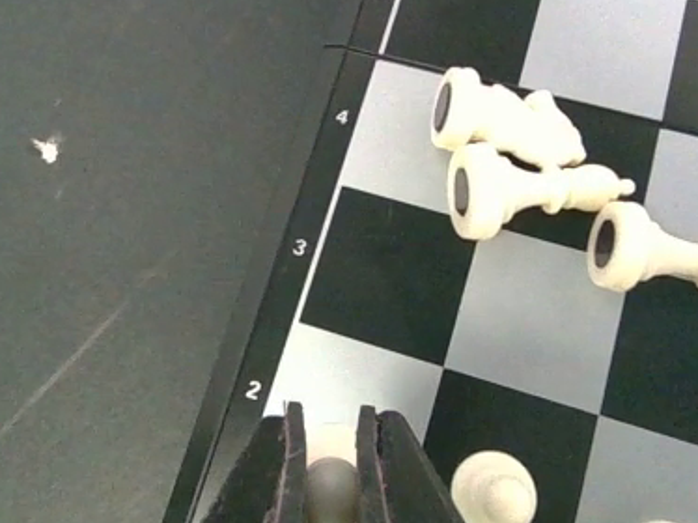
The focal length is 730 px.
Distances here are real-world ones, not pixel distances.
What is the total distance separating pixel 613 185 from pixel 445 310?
4.3 centimetres

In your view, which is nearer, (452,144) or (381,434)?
(381,434)

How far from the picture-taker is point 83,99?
186 millimetres

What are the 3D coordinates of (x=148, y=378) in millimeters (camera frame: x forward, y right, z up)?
(172, -47, -27)

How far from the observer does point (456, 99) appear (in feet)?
0.484

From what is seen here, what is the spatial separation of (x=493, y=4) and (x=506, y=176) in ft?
0.160

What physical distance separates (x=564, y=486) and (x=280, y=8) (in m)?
0.131

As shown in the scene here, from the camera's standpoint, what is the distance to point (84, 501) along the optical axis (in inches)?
6.59

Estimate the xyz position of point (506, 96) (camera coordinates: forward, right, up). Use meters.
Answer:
(0.152, 0.033, 0.035)

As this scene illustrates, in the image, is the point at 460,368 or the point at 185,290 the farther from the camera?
the point at 185,290

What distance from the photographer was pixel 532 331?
154mm

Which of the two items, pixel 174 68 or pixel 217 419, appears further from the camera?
pixel 174 68

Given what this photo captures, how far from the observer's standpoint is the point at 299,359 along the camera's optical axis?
6.12 inches

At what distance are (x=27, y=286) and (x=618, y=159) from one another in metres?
0.142

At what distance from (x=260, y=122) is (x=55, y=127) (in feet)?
0.180

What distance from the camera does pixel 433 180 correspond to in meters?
0.161

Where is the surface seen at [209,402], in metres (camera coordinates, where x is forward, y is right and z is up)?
(0.157, -0.030, -0.030)

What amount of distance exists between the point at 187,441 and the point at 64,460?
29 mm

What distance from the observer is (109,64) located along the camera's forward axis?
0.188 meters

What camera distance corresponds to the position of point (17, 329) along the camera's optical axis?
17.6cm

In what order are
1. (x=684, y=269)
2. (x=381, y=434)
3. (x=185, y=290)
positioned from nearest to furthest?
(x=381, y=434), (x=684, y=269), (x=185, y=290)

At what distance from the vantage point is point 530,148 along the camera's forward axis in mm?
153

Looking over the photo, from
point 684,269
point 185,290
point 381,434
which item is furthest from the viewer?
point 185,290
